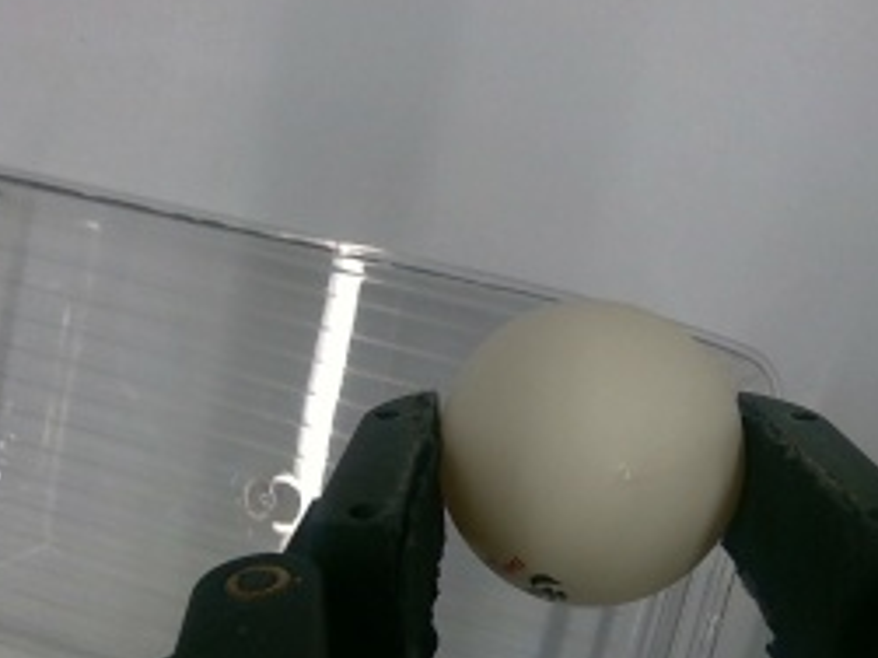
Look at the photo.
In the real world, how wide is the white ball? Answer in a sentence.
It's about 3.3 cm across.
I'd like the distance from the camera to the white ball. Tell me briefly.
Looks like 7.6 cm.
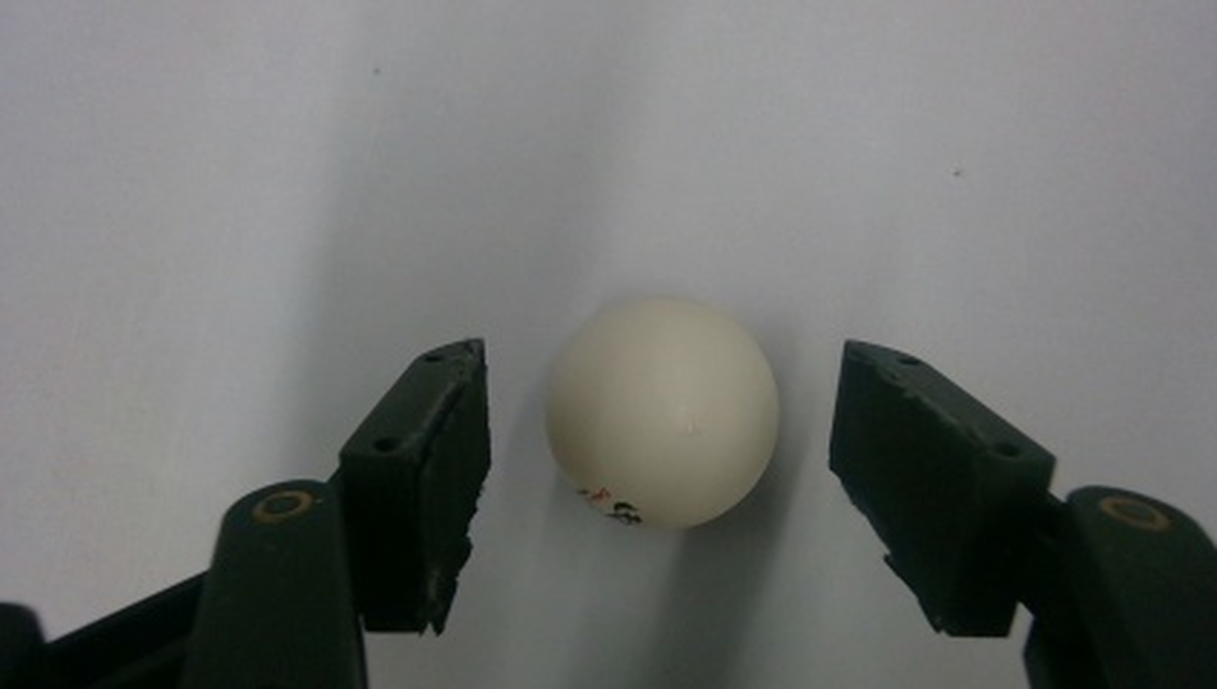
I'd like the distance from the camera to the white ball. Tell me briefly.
Looks like 9.5 cm.
